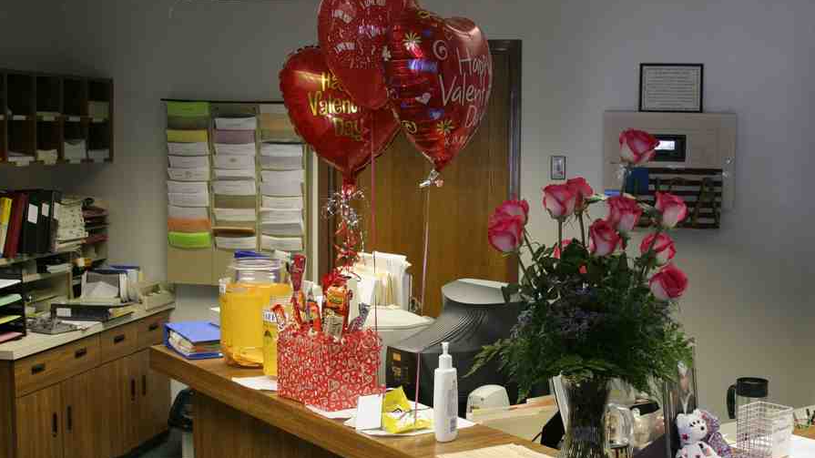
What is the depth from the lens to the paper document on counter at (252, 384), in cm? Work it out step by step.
Edge pixels: (232, 380), (277, 384)
Physical span parallel to the image plane ≈ 14.5 cm
Span in the image = sqrt((277 - 232)^2 + (384 - 380)^2) = 45 px
Focal length ≈ 1060 px
Distance from the camera = focal length * physical span / span in the image = 1060 * 14.5 / 45 = 341.6 cm
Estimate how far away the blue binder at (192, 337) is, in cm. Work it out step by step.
Edge pixels: (164, 340), (220, 340)
Physical span parallel to the image plane ≈ 20.3 cm
Span in the image = 220 - 164 = 56 px
Distance from the camera = focal length * physical span / span in the image = 1060 * 20.3 / 56 = 384.2 cm
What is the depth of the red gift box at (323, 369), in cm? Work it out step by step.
Edge pixels: (277, 369), (383, 370)
Physical span parallel to the image plane ≈ 30.8 cm
Span in the image = sqrt((383 - 277)^2 + (370 - 369)^2) = 106 px
Distance from the camera = focal length * physical span / span in the image = 1060 * 30.8 / 106 = 308.0 cm
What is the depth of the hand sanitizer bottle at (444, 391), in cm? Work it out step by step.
Edge pixels: (445, 341), (445, 442)
Physical span parallel to the image plane ≈ 25.6 cm
Span in the image = 442 - 341 = 101 px
Distance from the camera = focal length * physical span / span in the image = 1060 * 25.6 / 101 = 268.7 cm
